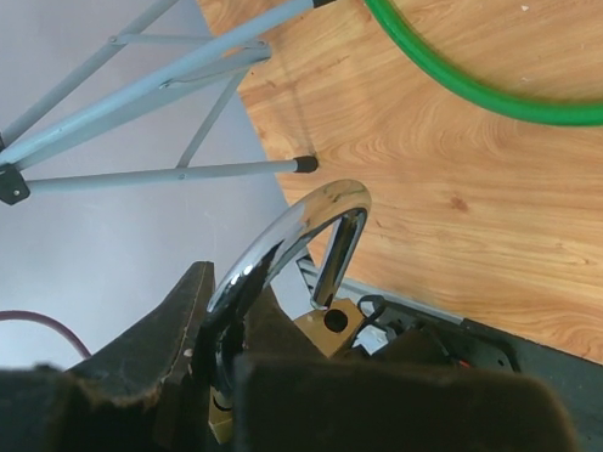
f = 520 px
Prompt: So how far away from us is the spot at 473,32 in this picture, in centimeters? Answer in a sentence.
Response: In camera coordinates, the spot at 473,32 has a depth of 32.0 centimeters.

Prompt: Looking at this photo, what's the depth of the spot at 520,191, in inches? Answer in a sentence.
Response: Looking through the camera, the spot at 520,191 is about 13.9 inches away.

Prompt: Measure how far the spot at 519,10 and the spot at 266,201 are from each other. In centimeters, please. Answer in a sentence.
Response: Between the spot at 519,10 and the spot at 266,201, the distance is 52.0 centimeters.

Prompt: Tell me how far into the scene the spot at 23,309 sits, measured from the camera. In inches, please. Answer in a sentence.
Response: In camera coordinates, the spot at 23,309 has a depth of 25.5 inches.

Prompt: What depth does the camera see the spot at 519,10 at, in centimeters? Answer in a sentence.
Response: The spot at 519,10 appears at a camera distance of 28.8 centimeters.

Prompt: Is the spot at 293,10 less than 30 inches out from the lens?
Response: yes

